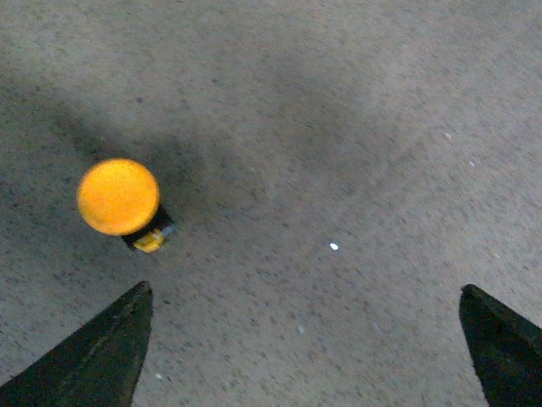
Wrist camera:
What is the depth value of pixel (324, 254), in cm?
26 cm
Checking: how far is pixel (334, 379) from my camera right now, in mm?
241 mm
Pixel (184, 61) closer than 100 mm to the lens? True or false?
false
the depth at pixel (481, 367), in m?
0.09 m
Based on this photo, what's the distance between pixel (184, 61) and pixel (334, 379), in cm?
25 cm
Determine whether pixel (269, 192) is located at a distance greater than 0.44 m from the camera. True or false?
false
